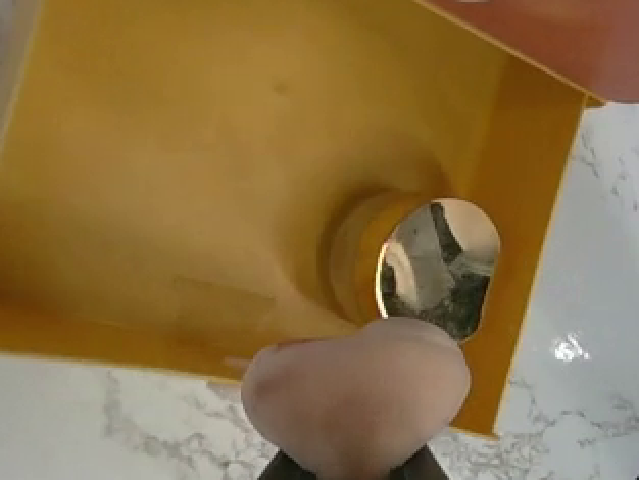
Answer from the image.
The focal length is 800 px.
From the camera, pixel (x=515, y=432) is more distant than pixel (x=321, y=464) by 25.0 cm.
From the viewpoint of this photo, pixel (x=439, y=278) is 28.3 cm away.
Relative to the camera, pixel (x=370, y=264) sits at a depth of 27.6 cm.
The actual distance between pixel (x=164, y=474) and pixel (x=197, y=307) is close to 6.4 cm.
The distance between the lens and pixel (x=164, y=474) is 29.4 cm.
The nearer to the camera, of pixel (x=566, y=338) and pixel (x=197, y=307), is pixel (x=197, y=307).
